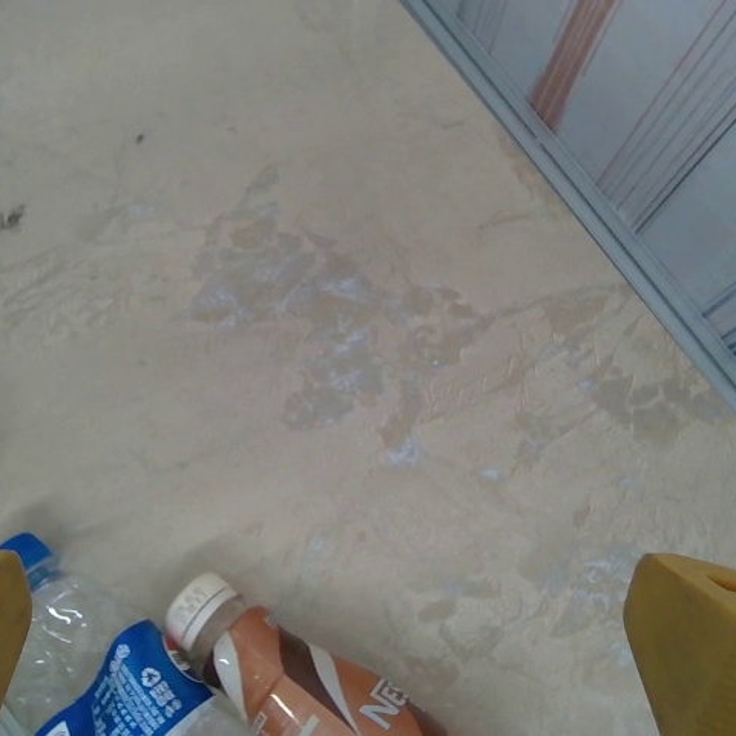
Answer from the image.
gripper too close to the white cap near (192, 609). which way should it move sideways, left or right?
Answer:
right
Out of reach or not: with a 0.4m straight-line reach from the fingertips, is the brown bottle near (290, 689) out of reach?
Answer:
no
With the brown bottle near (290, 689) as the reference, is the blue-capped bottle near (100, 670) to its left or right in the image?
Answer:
left
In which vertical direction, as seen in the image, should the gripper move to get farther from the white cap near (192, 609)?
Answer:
up
